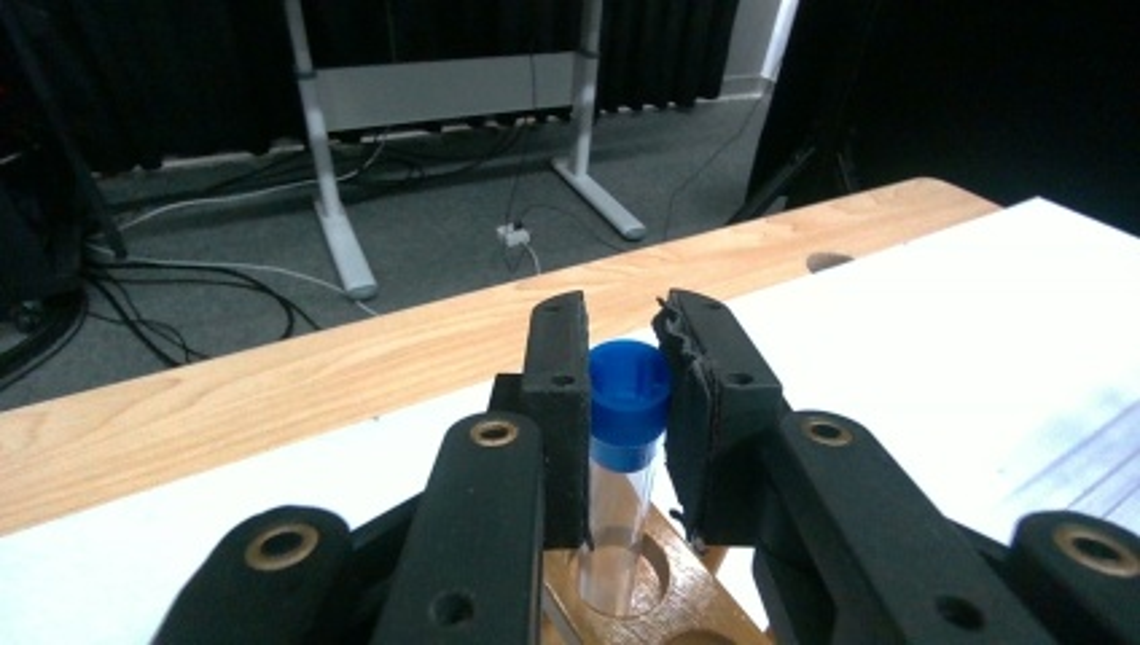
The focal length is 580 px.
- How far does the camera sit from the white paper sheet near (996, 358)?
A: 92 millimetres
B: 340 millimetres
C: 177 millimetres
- B: 340 millimetres
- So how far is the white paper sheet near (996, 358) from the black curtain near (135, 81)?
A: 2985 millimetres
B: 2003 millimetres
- B: 2003 millimetres
